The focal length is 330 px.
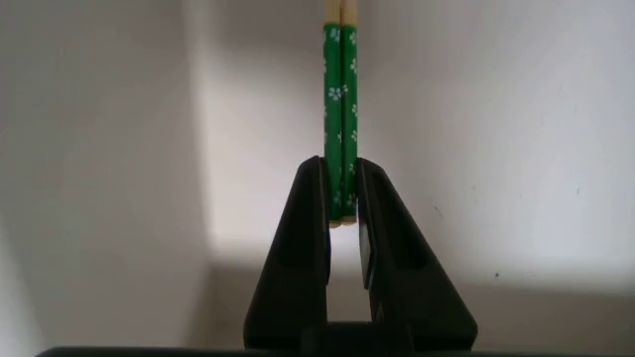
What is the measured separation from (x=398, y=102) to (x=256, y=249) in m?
0.140

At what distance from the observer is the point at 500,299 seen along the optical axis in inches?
9.47

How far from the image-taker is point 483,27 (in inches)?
7.07

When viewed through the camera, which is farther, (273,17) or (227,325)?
(227,325)

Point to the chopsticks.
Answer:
(340, 99)

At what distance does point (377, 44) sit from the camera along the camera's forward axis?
7.25 inches

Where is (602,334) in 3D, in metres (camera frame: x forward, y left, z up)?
(0.247, -0.219, -0.120)

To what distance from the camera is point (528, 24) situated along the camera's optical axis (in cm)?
17.8

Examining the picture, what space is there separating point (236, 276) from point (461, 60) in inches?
8.25

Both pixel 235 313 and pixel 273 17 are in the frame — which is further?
pixel 235 313

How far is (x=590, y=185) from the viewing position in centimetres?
20.8

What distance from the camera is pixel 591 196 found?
0.211 meters

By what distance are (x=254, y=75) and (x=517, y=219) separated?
7.71 inches

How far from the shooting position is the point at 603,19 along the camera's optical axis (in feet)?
0.576

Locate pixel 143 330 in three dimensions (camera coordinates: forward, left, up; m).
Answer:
(0.154, 0.083, -0.073)

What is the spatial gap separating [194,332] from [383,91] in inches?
7.68

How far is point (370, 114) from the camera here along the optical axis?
19.8 centimetres
